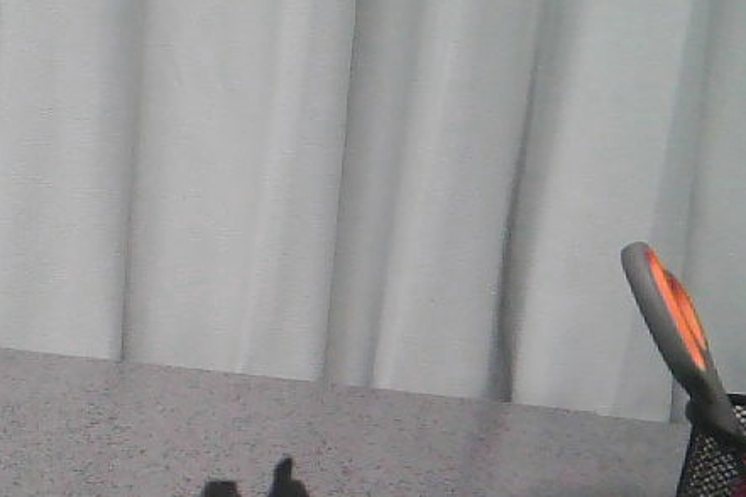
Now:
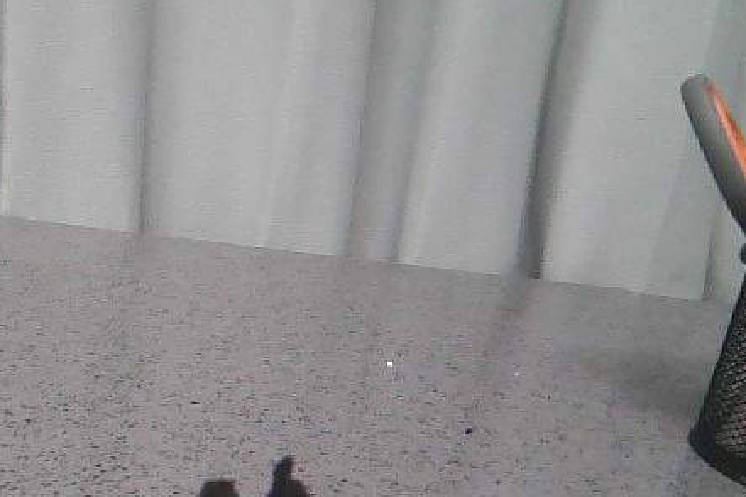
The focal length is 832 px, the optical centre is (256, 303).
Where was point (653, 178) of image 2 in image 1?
[614, 306]
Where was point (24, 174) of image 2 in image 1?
[9, 307]
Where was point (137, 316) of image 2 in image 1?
[114, 459]
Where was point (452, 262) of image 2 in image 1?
[425, 386]
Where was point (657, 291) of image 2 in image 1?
[624, 413]
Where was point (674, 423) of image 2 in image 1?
out of view
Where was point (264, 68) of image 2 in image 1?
[240, 206]
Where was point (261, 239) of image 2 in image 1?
[239, 365]
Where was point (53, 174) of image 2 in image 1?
[37, 307]
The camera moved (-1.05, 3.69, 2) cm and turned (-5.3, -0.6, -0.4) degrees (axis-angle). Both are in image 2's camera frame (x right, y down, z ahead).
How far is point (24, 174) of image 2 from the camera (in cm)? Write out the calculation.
Same point in image 1: (9, 307)
Lens distortion: small
Corrected for the turn = (9, 307) rotated by (5.3, 0.6, 0.4) degrees = (18, 228)
Shift in y = 228 − 174 = 54 px
Pixels from centre = 228 − 303 = -75 px
Depth = (focal length × move down − pixels from centre × move ahead) / shift = (832 × 3.69 − (-75) × 2) / 54 = (3070.08 − (-150)) / 54 = 3220.08 / 54 = 59.6 cm
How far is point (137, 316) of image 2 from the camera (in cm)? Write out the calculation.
Same point in image 1: (114, 459)
Lens distortion: small
Corrected for the turn = (114, 459) rotated by (5.3, 0.6, 0.4) degrees = (124, 379)
Shift in y = 379 − 316 = 63 px
Pixels from centre = 379 − 303 = 76 px
Depth = (focal length × move down − pixels from centre × move ahead) / shift = (832 × 3.69 − 76 × 2) / 63 = (3070.08 − 152) / 63 = 2918.08 / 63 = 46.3 cm
